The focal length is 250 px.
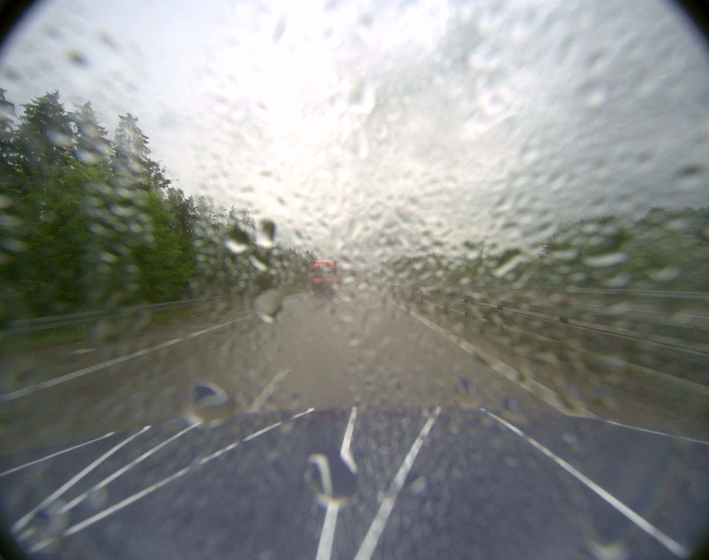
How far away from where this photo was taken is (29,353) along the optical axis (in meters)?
6.39

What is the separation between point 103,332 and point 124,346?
4.63 metres

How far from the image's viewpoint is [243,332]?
27.6 ft

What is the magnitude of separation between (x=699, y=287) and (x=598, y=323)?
11562 millimetres

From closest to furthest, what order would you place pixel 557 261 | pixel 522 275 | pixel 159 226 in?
pixel 159 226, pixel 557 261, pixel 522 275

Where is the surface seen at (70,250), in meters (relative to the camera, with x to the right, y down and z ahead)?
(-10.36, -1.18, 9.06)

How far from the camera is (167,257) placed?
12.5 m

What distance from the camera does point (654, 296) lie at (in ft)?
44.2

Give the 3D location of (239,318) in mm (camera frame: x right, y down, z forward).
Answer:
(-5334, 1648, 11446)

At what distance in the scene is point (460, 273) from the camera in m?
48.8

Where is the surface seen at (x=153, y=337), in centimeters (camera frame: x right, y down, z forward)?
(-647, 173, 796)

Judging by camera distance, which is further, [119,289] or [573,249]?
[573,249]

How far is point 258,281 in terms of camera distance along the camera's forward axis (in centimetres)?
2845

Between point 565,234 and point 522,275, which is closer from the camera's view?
point 565,234

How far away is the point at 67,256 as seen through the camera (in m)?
9.00

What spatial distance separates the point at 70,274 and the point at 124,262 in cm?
219

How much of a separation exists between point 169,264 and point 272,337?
11.0 metres

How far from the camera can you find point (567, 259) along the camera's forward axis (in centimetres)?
2233

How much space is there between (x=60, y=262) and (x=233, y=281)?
1369 cm

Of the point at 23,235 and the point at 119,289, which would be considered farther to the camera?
the point at 119,289

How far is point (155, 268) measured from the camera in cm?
1214

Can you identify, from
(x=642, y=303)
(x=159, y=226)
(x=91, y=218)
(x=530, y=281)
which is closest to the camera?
(x=91, y=218)

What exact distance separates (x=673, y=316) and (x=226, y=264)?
85.2 ft
